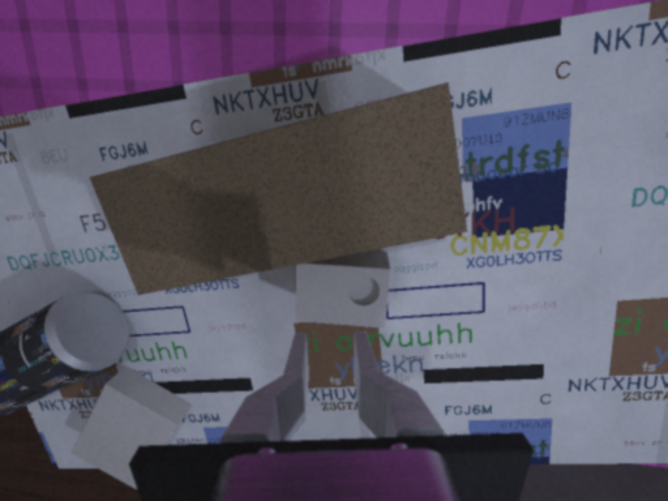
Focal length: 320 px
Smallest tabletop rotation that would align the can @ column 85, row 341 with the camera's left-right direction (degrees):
28
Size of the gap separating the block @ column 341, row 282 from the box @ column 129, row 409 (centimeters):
16.3
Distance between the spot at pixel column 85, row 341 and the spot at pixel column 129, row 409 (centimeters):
8.3
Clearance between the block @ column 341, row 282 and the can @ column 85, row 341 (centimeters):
15.7
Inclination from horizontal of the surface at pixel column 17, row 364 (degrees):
8
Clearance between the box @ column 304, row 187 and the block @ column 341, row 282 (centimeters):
0.6
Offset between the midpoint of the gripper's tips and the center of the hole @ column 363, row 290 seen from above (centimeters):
1.5
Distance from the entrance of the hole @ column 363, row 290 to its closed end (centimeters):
0.5
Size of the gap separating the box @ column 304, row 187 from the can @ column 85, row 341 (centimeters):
8.2
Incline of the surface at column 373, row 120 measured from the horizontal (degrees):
0
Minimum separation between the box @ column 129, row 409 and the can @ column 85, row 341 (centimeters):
1.6
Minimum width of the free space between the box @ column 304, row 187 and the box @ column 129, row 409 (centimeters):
13.1
